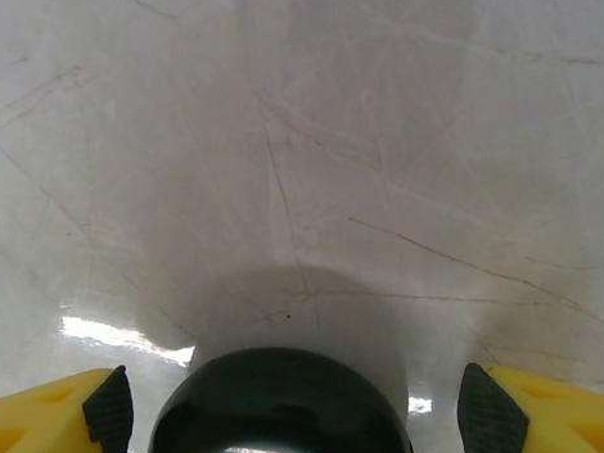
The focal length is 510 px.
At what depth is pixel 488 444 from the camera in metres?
0.082

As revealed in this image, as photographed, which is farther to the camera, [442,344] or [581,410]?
[442,344]

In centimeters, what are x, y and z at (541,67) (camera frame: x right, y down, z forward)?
(3.5, -2.4, 7.4)

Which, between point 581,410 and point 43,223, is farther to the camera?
point 43,223

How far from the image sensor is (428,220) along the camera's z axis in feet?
0.281

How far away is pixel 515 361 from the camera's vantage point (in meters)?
0.094

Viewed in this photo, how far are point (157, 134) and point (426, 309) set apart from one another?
0.057m

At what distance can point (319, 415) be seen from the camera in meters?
0.083

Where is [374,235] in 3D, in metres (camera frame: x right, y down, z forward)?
(0.012, 0.001, 0.088)

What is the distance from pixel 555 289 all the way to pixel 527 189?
19 millimetres

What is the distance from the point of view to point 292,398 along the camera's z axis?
84 millimetres

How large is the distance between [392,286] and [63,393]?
0.057 meters

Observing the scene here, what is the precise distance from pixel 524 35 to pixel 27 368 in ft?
0.380

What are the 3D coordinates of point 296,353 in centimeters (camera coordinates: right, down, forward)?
(-0.1, 2.3, 9.1)

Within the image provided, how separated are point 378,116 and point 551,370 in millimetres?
56

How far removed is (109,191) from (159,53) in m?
0.027

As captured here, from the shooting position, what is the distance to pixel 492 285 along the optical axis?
0.291ft

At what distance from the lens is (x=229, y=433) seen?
8.3 cm

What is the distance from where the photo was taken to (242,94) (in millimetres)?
81

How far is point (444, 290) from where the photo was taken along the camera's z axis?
0.090 metres
